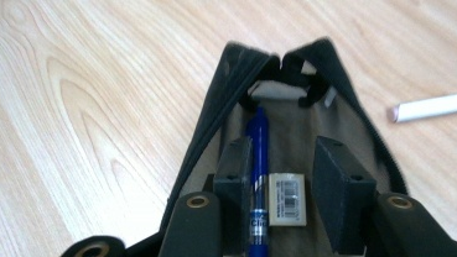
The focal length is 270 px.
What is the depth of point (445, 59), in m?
0.22
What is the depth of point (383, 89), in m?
0.21
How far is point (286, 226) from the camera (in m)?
0.17
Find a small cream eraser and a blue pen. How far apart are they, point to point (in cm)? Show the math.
Small cream eraser: at (286, 182), depth: about 17.0 cm
Blue pen: at (256, 131), depth: about 18.8 cm
Offset across the image: about 3.8 cm
Depth offset = 18.8 - 17.0 = 1.8 cm
Straight-line distance = sqrt(offset across the image^2 + depth offset^2) = sqrt(3.8^2 + 1.8^2) = 4.2 cm
